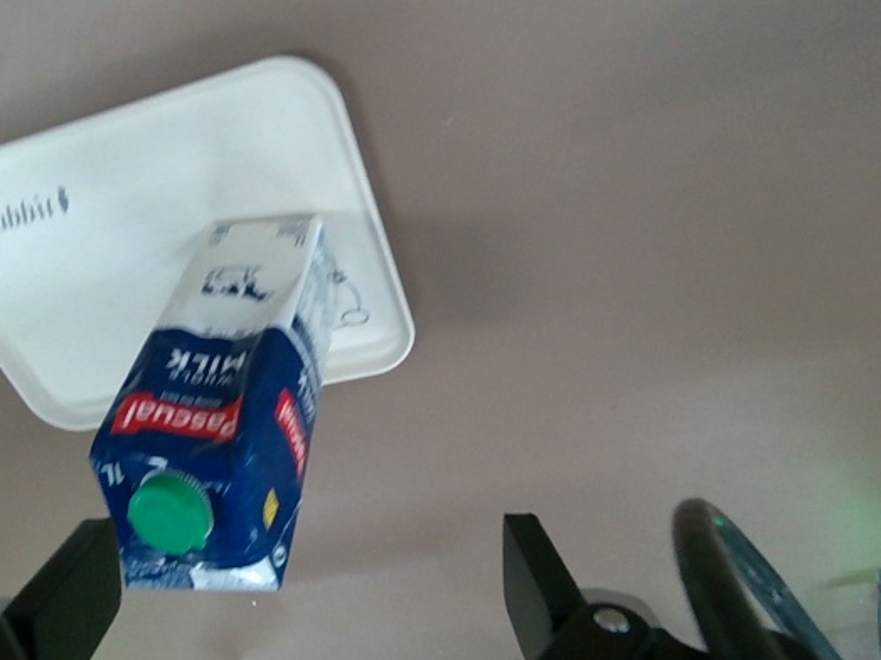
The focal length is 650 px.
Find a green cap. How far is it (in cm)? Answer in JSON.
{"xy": [169, 514], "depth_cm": 24.7}
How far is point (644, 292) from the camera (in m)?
0.414
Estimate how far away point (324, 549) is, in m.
0.576
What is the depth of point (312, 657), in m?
0.672
